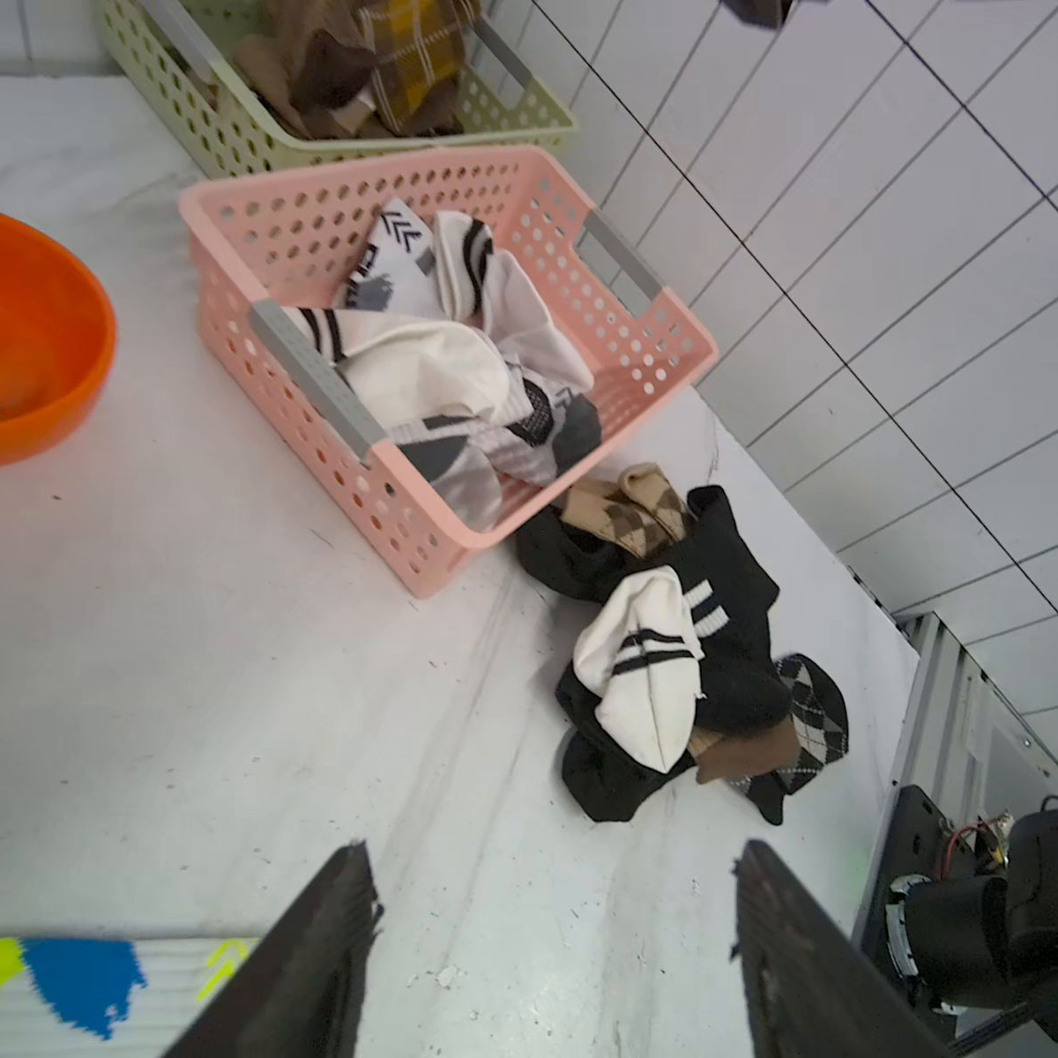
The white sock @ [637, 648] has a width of 6.4 cm.
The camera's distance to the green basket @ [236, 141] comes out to 35.3 cm.
